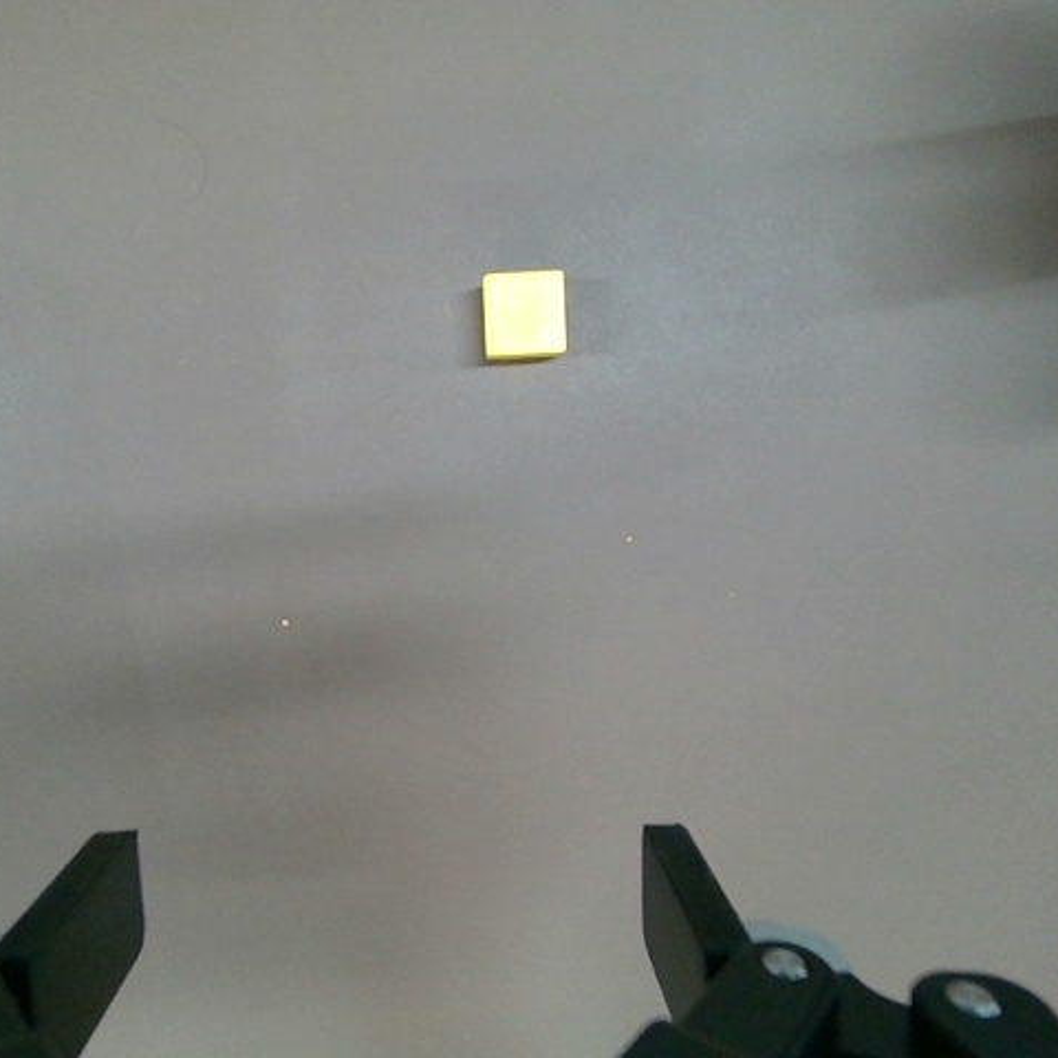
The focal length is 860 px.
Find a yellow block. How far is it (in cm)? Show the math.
Location: (523, 303)
Opposite edges: (522, 271), (527, 357)
Span in the image = sqrt((527 - 522)^2 + (357 - 271)^2) = 86 px
Real span: about 5.1 cm
Distance = focal length * real span / span in the image = 860 * 5.1 / 86 = 51.0 cm
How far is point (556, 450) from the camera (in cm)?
56.7
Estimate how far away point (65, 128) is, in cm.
54.9
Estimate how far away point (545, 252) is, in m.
0.549
